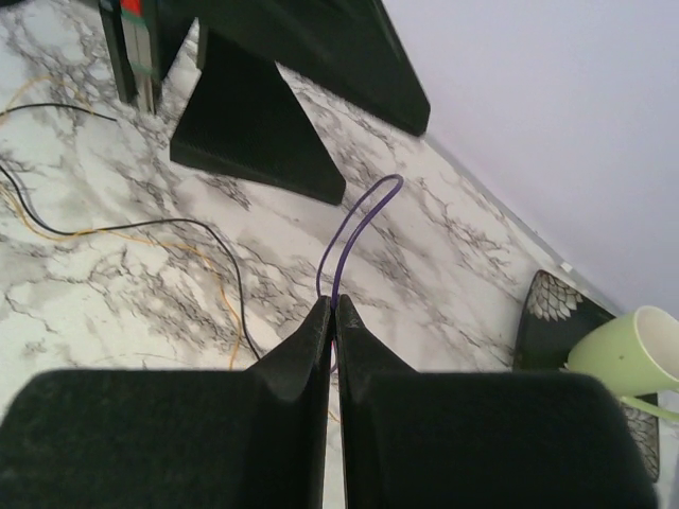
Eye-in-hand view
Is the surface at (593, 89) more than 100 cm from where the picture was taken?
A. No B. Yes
A.
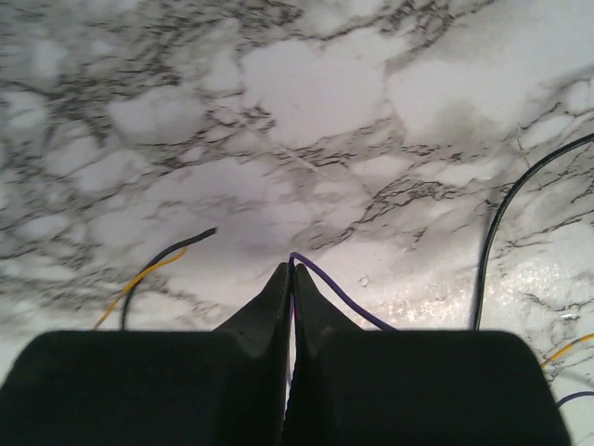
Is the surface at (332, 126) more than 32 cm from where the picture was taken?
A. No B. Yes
A.
